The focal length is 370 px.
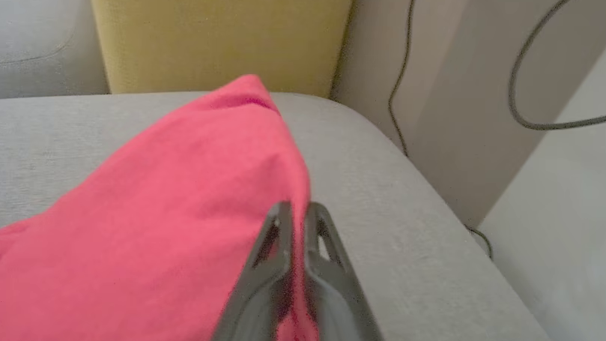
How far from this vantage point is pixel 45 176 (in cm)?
23.9

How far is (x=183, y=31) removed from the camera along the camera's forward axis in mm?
429

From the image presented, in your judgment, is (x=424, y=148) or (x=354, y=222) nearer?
(x=354, y=222)

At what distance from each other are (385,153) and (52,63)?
448 millimetres

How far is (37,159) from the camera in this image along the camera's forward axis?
251mm

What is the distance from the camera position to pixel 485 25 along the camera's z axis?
0.39 m

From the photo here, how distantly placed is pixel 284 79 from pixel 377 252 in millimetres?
340

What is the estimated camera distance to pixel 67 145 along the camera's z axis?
270 millimetres

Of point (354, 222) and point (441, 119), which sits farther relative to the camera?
point (441, 119)

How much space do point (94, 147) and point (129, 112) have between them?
0.205ft

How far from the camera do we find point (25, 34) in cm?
47.8

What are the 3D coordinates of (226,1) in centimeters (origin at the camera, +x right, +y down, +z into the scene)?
(-8.7, -19.4, 42.5)

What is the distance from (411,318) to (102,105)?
12.11 inches

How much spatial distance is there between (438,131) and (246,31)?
27.0 centimetres

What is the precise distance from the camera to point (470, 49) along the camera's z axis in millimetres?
402

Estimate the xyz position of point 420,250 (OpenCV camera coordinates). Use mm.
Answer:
(88, 60, 276)

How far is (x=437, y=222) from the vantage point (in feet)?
1.01

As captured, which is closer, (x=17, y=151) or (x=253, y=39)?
(x=17, y=151)

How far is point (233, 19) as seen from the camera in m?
0.44

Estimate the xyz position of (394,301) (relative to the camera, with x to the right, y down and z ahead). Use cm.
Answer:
(5.7, 8.2, 22.9)

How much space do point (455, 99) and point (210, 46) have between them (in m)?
0.30
